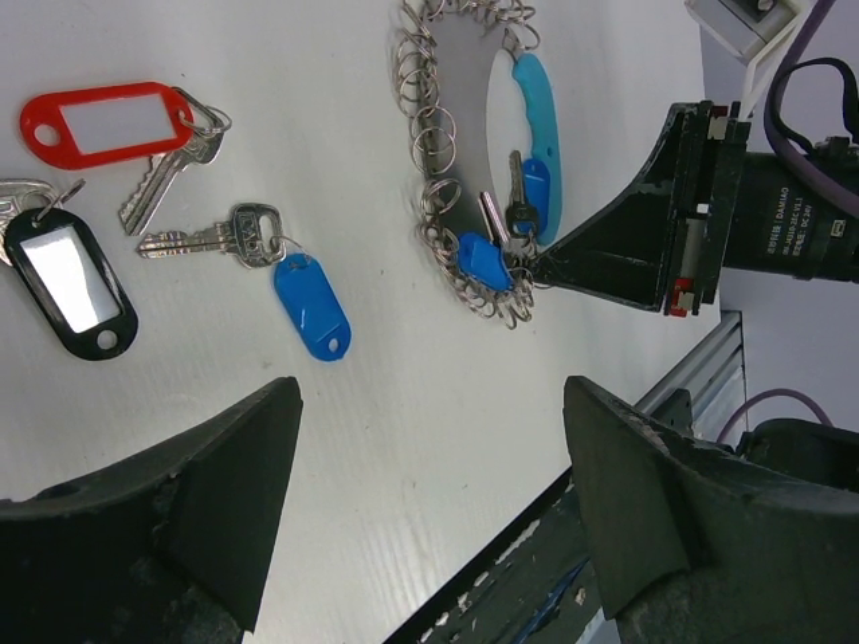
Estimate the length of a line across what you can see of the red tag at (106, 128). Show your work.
Actual size ≈ 2.2 cm
Opposite edges: (102, 88), (111, 161)
Size in pixels = √((111 − 102)² + (161 − 88)²) = 74 px
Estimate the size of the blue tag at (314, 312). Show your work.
Actual size ≈ 4.8 cm
Opposite edges: (287, 257), (338, 359)
Size in pixels = √((338 − 287)² + (359 − 257)²) = 114 px
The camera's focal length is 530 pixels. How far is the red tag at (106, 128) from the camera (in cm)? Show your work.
Depth = focal length × actual size ÷ size in pixels = 530 × 2.2 ÷ 74 = 15.8 cm
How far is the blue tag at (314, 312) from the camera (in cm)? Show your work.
Depth = focal length × actual size ÷ size in pixels = 530 × 4.8 ÷ 114 = 22.3 cm
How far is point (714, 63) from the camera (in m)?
0.574
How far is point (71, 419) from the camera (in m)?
0.158
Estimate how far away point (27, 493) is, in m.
0.151
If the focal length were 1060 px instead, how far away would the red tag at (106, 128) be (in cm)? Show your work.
Depth = focal length × actual size ÷ size in pixels = 1060 × 2.2 ÷ 74 = 31.5 cm
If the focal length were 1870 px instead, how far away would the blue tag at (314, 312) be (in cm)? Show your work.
Depth = focal length × actual size ÷ size in pixels = 1870 × 4.8 ÷ 114 = 78.7 cm
